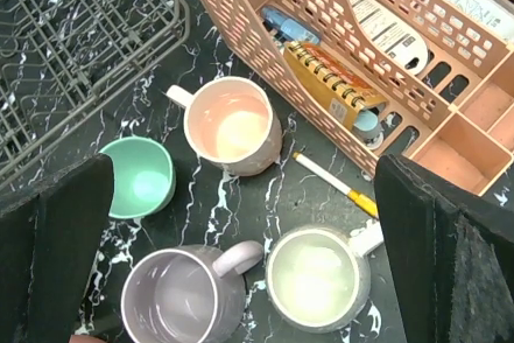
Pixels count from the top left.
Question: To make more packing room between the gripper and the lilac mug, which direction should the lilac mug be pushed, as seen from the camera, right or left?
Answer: left

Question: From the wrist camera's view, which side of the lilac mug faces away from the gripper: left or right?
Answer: left

